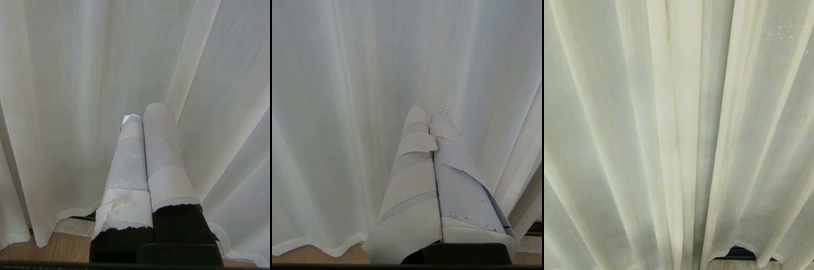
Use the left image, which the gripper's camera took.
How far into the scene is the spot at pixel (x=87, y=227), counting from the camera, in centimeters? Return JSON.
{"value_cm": 105.8}

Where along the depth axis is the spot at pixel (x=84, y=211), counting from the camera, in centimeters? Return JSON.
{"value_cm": 98.9}

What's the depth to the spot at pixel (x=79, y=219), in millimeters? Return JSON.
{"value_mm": 1053}

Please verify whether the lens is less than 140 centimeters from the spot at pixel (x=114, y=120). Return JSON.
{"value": true}

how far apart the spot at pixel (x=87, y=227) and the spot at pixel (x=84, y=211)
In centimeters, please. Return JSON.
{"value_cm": 11.4}

